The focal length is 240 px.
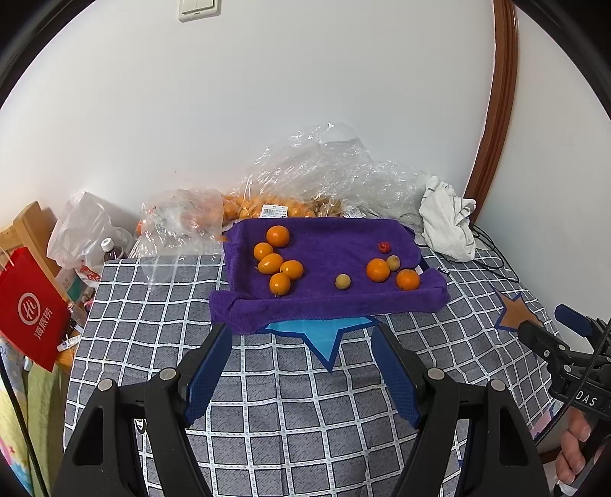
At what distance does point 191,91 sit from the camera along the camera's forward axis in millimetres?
364

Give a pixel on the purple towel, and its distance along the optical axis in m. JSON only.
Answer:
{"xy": [325, 302], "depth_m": 0.306}

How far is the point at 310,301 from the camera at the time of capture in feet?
0.995

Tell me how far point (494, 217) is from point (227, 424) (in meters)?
0.833

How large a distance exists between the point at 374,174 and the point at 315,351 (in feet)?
1.381

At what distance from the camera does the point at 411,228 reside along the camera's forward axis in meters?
0.517

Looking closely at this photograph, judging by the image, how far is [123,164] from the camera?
0.429 m

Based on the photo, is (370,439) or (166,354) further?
(166,354)

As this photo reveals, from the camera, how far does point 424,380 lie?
0.222ft

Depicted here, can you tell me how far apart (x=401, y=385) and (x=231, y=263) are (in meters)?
0.319

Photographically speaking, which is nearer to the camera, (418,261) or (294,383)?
(294,383)

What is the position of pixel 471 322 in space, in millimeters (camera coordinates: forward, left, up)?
(312, -291, -100)

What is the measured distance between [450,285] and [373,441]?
31.2cm

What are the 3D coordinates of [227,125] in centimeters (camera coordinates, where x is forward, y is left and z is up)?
(43.5, 16.5, 30.8)

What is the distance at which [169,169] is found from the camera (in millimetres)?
473

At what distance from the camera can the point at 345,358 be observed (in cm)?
27.9

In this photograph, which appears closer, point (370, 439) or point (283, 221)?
point (370, 439)

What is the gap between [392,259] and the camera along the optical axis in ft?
1.284
